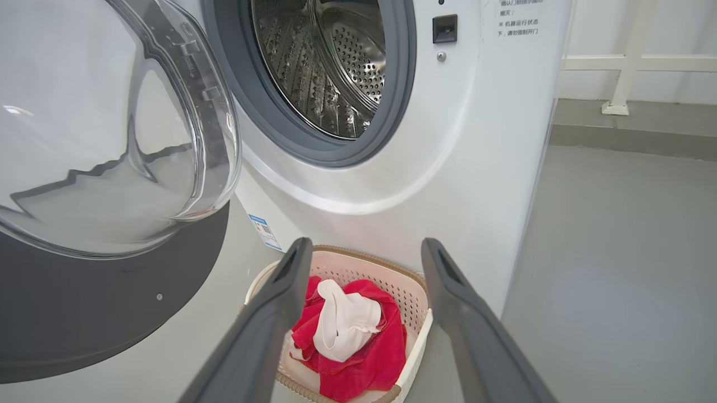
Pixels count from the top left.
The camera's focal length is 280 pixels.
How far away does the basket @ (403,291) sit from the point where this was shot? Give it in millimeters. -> 486 millimeters
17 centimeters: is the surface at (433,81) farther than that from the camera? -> yes
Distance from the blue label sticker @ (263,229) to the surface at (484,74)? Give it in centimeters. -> 62.3 centimeters
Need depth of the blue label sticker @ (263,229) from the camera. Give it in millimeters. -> 723 millimeters
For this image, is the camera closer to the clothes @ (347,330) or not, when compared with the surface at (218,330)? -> yes
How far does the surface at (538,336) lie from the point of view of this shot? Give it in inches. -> 18.6 inches
